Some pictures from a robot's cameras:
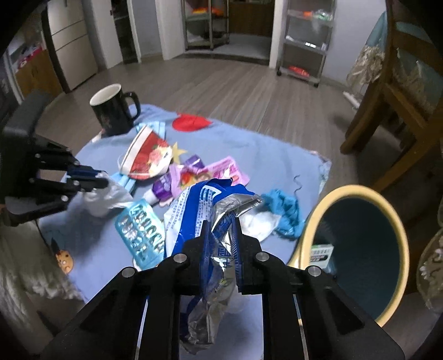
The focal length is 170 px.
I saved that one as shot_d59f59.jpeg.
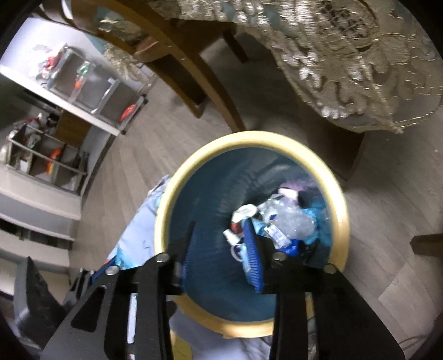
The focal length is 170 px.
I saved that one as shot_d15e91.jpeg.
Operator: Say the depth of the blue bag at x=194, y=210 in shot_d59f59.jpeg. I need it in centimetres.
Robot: 14.3 cm
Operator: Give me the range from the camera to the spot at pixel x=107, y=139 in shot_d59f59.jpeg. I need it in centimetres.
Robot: 33.8 cm
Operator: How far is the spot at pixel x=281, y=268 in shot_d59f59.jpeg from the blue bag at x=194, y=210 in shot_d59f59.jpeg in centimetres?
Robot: 9.2 cm
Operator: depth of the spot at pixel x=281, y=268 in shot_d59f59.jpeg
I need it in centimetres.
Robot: 6.8 cm
